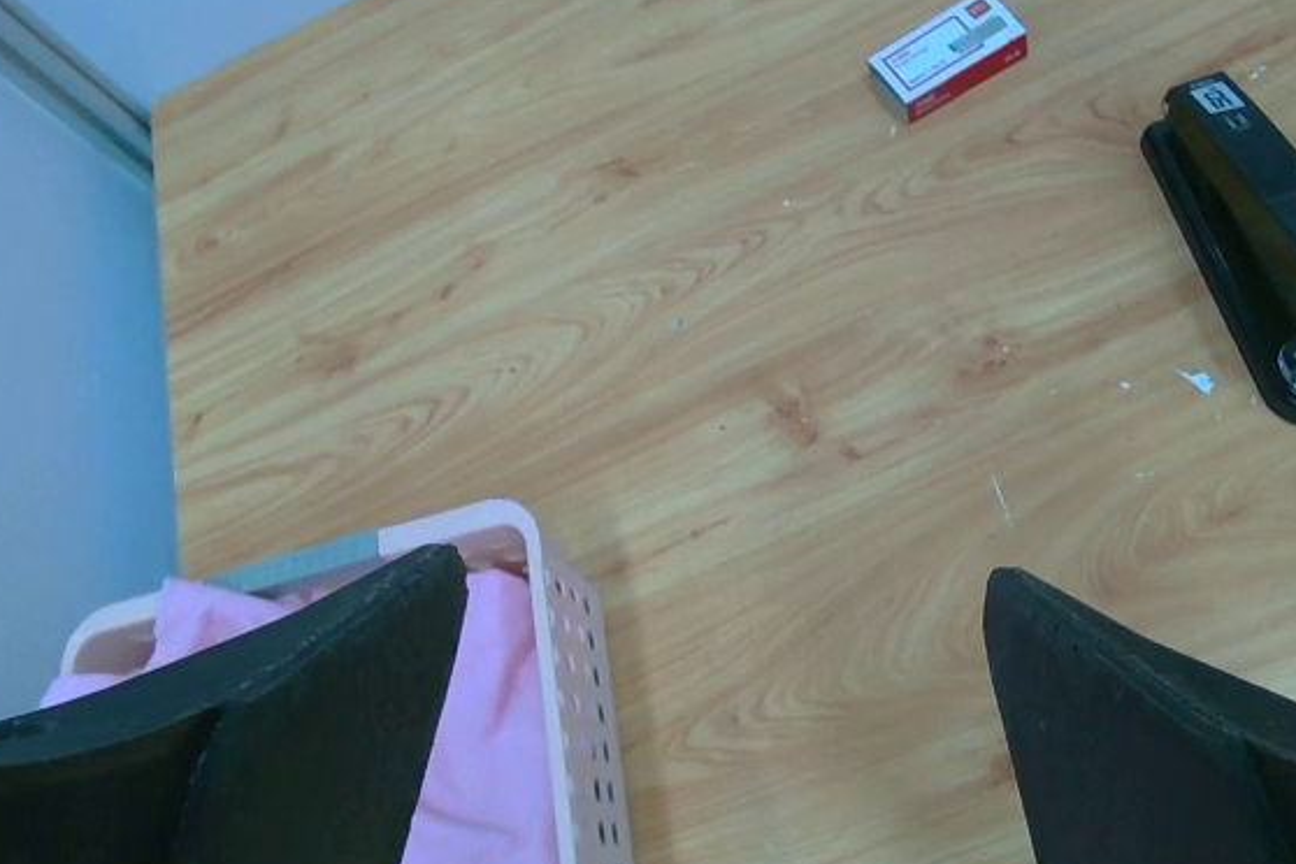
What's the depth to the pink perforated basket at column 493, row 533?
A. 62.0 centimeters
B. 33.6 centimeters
B. 33.6 centimeters

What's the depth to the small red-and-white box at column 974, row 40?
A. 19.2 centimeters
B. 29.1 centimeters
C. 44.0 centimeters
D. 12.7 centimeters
C. 44.0 centimeters

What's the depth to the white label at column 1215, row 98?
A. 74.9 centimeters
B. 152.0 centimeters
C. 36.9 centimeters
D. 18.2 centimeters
C. 36.9 centimeters

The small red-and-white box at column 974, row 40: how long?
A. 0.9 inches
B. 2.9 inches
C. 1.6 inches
B. 2.9 inches

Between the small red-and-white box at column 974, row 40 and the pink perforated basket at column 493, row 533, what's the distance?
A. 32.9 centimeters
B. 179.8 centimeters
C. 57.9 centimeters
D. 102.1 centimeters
A. 32.9 centimeters

